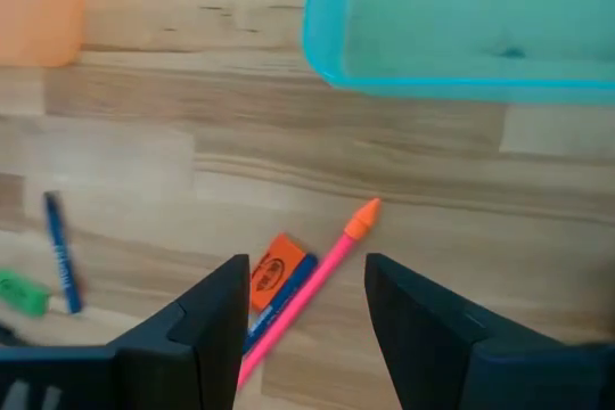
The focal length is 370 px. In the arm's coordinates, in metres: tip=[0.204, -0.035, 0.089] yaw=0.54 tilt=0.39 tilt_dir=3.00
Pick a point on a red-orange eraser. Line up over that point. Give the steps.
Red-orange eraser: pixel (270, 271)
Going straight down, the gripper lands at: (351, 219)
Offset right in the image ≈ -0.046 m
Offset up in the image ≈ -0.033 m
Image right, in the arm's axes = (cos(yaw), sin(yaw)) = (cos(0.54), sin(0.54)) = (0.858, 0.514)
Image up, in the arm's axes = (-sin(yaw), cos(yaw)) = (-0.514, 0.858)
Move = offset right · image right + offset up · image up = -0.046 · (0.858, 0.514) + (-0.033) · (-0.514, 0.858) = (-0.023, -0.052) m
Goal = tip + move = (0.204, -0.035) + (-0.023, -0.052) = (0.181, -0.087) m
Length of the move = √((-0.023)² + (-0.052)²) = 0.057 m
Already lined up (within 0.02 m)? 0.057 ≥ 0.02, so no
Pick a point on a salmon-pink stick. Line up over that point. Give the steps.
Salmon-pink stick: pixel (306, 289)
Going straight down, the gripper lands at: (351, 219)
Offset right in the image ≈ -0.025 m
Offset up in the image ≈ -0.043 m
Image right, in the arm's axes = (cos(yaw), sin(yaw)) = (cos(0.54), sin(0.54)) = (0.858, 0.514)
Image up, in the arm's axes = (-sin(yaw), cos(yaw)) = (-0.514, 0.858)
Move = offset right · image right + offset up · image up = -0.025 · (0.858, 0.514) + (-0.043) · (-0.514, 0.858) = (0.001, -0.050) m
Goal = tip + move = (0.204, -0.035) + (0.001, -0.050) = (0.205, -0.085) m
Length of the move = √(0.001² + (-0.050)²) = 0.050 m
Already lined up (within 0.02 m)? 0.050 ≥ 0.02, so no
